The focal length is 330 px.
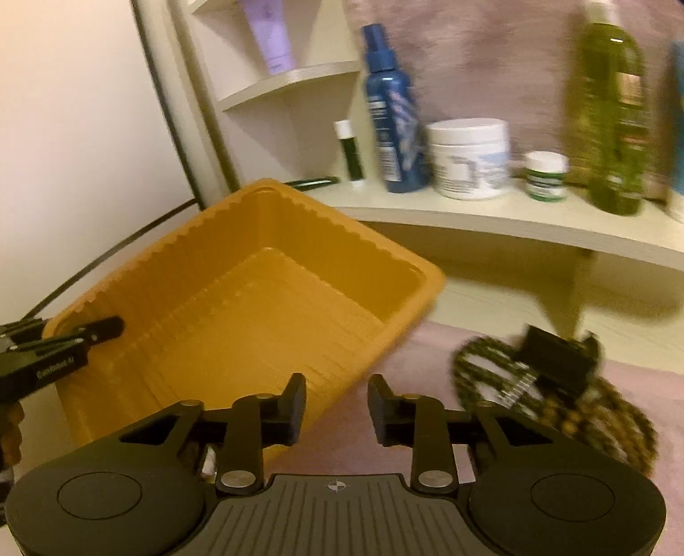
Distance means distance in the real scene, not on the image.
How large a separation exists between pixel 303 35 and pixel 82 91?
1.138 ft

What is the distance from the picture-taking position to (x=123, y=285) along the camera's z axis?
0.256 metres

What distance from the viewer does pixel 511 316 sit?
0.270 meters

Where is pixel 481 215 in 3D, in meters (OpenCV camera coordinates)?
(0.099, -0.045, 0.222)

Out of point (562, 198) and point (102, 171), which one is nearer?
point (562, 198)

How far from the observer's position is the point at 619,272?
241 mm

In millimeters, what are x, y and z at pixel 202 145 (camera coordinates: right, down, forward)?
(-217, -211, 468)

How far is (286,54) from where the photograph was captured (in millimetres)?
281

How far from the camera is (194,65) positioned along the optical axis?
0.415m

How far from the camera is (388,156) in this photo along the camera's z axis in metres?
0.278

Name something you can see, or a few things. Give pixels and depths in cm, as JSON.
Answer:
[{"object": "tray", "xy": [247, 305], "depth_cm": 31.2}, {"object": "shelf", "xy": [495, 215], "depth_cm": 21.7}, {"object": "pink cloth", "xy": [427, 350], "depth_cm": 25.7}]

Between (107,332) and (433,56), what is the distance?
1.220 feet

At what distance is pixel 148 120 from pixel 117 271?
32.5 cm

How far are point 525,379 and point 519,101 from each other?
0.214 meters

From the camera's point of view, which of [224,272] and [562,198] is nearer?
[562,198]

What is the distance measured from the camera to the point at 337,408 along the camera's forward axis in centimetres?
22.9

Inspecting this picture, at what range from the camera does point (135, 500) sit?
1.60 inches

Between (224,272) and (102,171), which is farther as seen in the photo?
(102,171)
